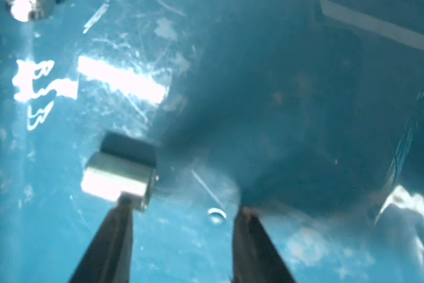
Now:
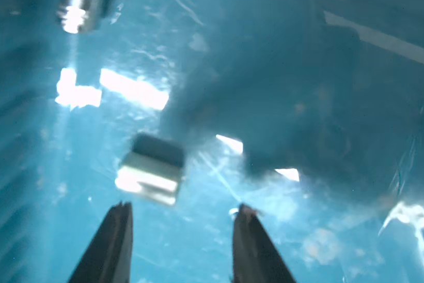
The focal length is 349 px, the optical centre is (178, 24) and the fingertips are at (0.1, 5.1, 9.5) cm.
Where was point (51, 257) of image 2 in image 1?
[21, 265]
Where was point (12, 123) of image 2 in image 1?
out of view
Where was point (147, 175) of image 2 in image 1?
[115, 176]
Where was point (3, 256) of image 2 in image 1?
out of view
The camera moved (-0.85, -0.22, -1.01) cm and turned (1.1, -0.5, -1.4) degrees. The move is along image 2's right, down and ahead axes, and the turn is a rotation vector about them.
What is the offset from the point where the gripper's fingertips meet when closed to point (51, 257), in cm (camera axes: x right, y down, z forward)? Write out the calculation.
Same point in image 1: (21, 265)
Lens distortion: small
Without the rotation = (21, 265) rotated by (-1.1, 0.5, 1.4) degrees = (17, 270)
Disparity in x = 17 - 51 = -34 px
Pixels from centre = 17 - 178 = -161 px
Depth = (focal length * move right - pixels from centre * move ahead) / disparity = (349 * (-0.85) - (-161) * (-1.01)) / (-34) = (-296.65 - 162.61) / (-34) = -459.26 / (-34) = 13.5 cm
Right of the camera ≈ -4.9 cm
Down from the camera ≈ 8.4 cm
From the fingertips = (right, down, depth) - fingertips = (-4.9, 8.4, 13.5) - (0.1, 5.1, 9.5) = (-5.0, 3.3, 4.0) cm
Would the fingertips close on that exact spot? no
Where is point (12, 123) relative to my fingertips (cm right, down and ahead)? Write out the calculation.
Same point in image 1: out of view, so can't triangulate
Estimated depth ≈ 10.5 cm
Right of the camera ≈ -5.0 cm
Down from the camera ≈ 2.8 cm
From the fingertips = (right, down, depth) - fingertips = (-5.0, 2.8, 10.5) - (0.1, 5.1, 9.5) = (-5.1, -2.3, 1.0) cm
Would the fingertips close on that exact spot? no
